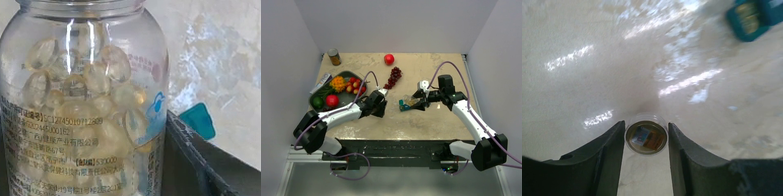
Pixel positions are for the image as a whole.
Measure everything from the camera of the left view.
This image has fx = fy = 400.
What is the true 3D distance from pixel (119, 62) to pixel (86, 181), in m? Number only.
0.032
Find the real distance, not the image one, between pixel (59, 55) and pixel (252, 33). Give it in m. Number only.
0.343
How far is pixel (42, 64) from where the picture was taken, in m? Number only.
0.095
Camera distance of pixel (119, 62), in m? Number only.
0.097
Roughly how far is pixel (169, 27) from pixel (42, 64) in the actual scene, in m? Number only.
0.313
